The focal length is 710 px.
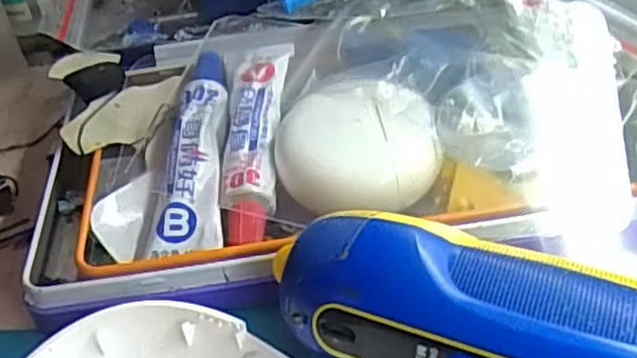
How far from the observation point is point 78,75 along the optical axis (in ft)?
0.762

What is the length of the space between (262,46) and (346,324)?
124 millimetres

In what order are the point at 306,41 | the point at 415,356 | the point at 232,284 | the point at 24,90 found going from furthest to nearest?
1. the point at 24,90
2. the point at 306,41
3. the point at 232,284
4. the point at 415,356

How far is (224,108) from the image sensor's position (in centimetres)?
21.9

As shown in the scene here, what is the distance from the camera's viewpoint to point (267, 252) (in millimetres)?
175

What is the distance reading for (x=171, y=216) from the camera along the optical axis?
0.193 metres

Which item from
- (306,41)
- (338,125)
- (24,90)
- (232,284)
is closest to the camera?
(232,284)

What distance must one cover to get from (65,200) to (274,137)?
6.8 cm

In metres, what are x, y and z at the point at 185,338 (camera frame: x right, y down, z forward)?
(-0.031, 0.038, 0.167)

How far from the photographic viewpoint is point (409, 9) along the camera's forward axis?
234 millimetres

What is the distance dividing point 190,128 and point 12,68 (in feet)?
0.365

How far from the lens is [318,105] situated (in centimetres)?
20.7

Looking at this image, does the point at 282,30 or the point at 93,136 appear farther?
the point at 282,30

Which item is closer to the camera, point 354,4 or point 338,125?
point 338,125

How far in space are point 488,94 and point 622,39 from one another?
3.8cm

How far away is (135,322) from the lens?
0.168 metres

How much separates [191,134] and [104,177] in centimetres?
3.0

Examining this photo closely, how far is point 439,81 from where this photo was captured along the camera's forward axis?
204 millimetres

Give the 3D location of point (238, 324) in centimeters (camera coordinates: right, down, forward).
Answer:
(-1.8, 3.3, 16.1)

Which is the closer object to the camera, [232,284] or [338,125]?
[232,284]

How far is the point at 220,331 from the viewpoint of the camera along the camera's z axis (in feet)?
0.536

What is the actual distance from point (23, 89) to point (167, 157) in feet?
0.348

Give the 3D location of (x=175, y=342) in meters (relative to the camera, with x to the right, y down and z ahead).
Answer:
(-0.034, 0.039, 0.168)
